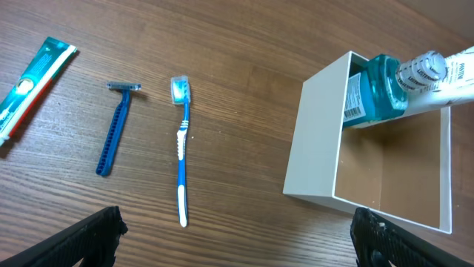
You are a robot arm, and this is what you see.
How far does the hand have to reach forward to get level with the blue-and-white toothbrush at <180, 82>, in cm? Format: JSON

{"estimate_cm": 23.7}

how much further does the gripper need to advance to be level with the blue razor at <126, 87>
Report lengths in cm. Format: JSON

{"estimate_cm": 21.0}

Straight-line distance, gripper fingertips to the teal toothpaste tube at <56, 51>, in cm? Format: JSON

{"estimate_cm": 30.3}

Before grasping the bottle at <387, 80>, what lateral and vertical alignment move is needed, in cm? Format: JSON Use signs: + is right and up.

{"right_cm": 16.6, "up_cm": 1.0}

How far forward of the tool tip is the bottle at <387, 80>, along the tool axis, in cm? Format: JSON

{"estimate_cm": 19.2}

